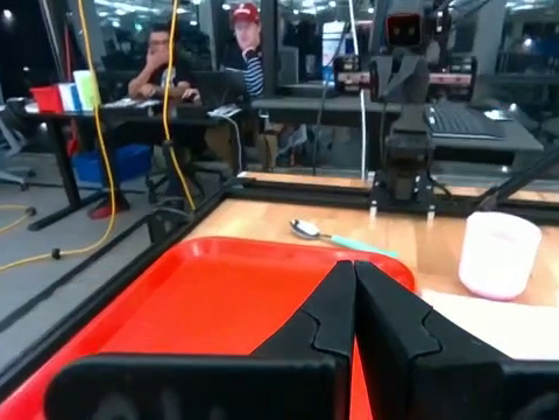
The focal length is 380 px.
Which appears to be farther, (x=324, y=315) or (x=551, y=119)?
(x=551, y=119)

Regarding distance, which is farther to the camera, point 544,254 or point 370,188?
point 370,188

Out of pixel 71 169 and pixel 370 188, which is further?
pixel 71 169

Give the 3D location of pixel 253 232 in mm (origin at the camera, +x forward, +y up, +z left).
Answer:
(659, -40, 44)

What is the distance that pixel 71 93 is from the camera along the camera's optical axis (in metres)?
2.199

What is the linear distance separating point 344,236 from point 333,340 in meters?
0.582

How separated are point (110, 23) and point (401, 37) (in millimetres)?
3983

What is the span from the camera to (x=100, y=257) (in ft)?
7.212

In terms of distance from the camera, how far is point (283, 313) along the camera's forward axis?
1.496 feet

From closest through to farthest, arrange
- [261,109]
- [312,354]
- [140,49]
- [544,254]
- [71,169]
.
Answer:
[312,354] → [544,254] → [261,109] → [71,169] → [140,49]

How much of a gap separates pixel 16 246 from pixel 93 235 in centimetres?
41.6

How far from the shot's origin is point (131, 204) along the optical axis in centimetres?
290.2

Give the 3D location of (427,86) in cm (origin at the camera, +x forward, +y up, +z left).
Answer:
(48.3, 16.1, -19.5)

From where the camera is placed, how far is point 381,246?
23.51 inches

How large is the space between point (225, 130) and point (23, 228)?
1.499m

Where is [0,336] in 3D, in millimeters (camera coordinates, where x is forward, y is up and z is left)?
(1628, -524, 1151)

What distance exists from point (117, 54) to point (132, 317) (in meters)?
3.952

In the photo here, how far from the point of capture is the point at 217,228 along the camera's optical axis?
676 millimetres

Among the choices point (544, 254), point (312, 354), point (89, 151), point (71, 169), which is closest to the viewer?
point (312, 354)

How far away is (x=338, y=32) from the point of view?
50.83 inches

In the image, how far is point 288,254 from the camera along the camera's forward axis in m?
0.566

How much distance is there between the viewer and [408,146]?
64.9cm

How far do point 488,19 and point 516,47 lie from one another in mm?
349
